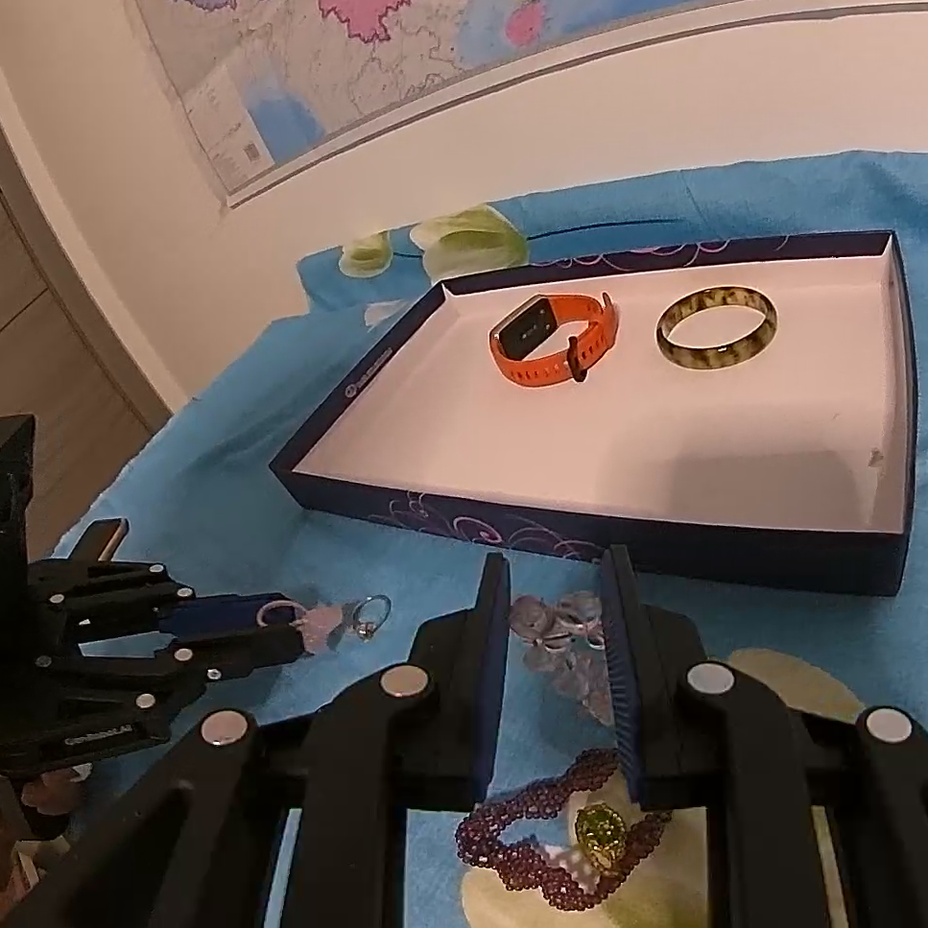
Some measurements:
Q1. If a person carried the orange watch to the box at x=774, y=469, would they be moving it farther from the camera or closer to the camera?
A1. closer

Q2. Keeping the box at x=774, y=469 where it is, which way must the orange watch be moved to reach it, right or left?
A2. right

Q3. Toward the box at x=774, y=469 in the image: is the orange watch moved up or down?
A3. down

Q4. From this view, does the orange watch appear wider than 10 centimetres? Yes or no?
A4. no

